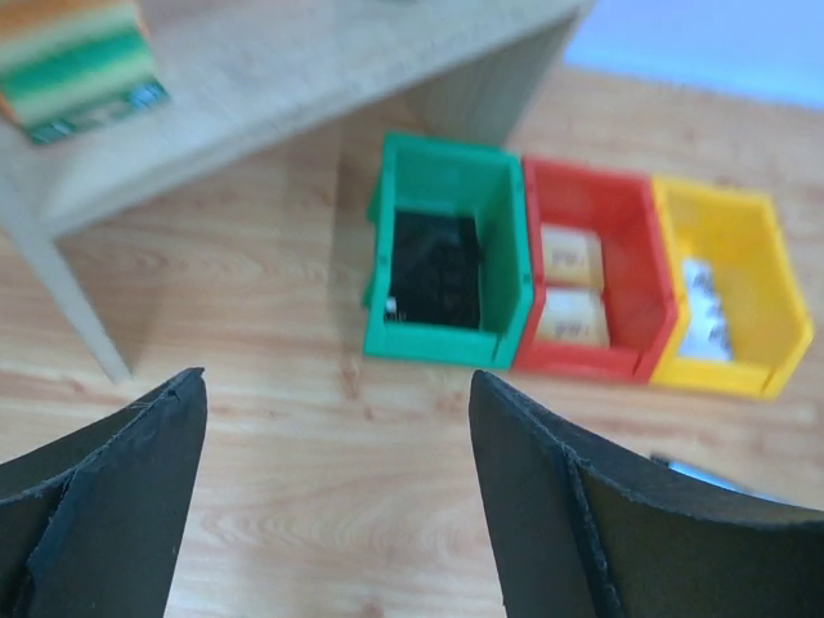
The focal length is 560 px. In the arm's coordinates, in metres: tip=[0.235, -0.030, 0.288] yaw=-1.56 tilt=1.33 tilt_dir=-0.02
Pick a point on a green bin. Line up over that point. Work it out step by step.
Green bin: at (451, 179)
Going straight down, the gripper lands at: (289, 501)
Gap right in the image ~ 0.130 m
Gap up in the image ~ 0.270 m
Image right, in the arm's axes = (cos(yaw), sin(yaw)) = (cos(-1.56), sin(-1.56)) = (0.011, -1.000)
Image up, in the arm's axes = (-sin(yaw), cos(yaw)) = (1.000, 0.011)
Move = gap right * image right + gap up * image up = 0.130 * (0.011, -1.000) + 0.270 * (1.000, 0.011) = (0.271, -0.127) m
New position = tip + move = (0.235, -0.030) + (0.271, -0.127) = (0.506, -0.157) m
Distance to move = sqrt(0.271**2 + (-0.127)**2) = 0.299 m
Lined up before the move (within 0.02 m)? 0.299 >= 0.02, so no
